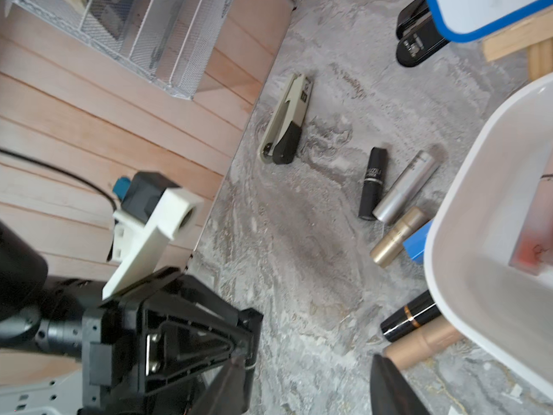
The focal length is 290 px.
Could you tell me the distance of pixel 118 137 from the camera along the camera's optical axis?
0.625 meters

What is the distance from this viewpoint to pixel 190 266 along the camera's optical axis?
0.665 meters

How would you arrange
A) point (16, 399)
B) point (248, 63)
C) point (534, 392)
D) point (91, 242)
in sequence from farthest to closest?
point (248, 63)
point (91, 242)
point (16, 399)
point (534, 392)

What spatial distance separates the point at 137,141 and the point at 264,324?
1.514 feet

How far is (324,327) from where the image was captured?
31.8 centimetres

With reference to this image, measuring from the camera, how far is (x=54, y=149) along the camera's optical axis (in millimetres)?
584

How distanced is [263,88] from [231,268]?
0.373 metres

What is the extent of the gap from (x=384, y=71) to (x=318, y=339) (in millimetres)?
328

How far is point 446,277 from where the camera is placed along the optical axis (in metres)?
0.187

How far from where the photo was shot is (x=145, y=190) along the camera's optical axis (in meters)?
0.210

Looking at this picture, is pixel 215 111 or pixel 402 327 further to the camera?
pixel 215 111

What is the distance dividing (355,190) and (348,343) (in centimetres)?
16.4

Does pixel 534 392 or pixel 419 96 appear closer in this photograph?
pixel 534 392

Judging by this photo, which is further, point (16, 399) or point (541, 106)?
point (16, 399)

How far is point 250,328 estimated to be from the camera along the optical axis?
21.5 centimetres

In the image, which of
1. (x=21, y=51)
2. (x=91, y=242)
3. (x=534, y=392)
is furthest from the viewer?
(x=91, y=242)

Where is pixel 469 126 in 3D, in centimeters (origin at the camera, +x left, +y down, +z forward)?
(-18.6, -7.3, 25.3)

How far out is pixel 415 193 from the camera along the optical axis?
26.8cm

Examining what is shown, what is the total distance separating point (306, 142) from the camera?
458 millimetres

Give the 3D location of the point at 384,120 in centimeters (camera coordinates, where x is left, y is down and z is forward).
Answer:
(-13.5, -10.1, 34.1)

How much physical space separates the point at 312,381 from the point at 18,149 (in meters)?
0.616

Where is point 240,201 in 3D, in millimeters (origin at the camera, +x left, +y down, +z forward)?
(68, -10, 572)

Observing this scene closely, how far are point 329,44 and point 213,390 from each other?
1.728 feet
